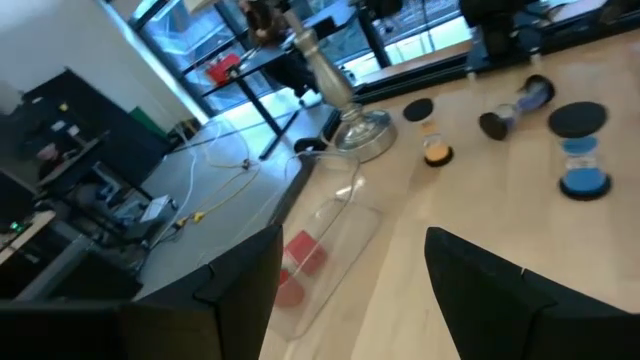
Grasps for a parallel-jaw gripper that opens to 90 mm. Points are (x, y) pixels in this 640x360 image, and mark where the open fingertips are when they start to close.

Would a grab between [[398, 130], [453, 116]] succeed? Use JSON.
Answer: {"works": true}

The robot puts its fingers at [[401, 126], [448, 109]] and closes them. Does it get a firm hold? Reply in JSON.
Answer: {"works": true}

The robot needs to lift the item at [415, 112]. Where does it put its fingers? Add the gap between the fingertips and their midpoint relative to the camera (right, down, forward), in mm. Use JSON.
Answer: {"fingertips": [[404, 133], [445, 114]], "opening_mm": 65, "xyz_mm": [154, -90, 488]}

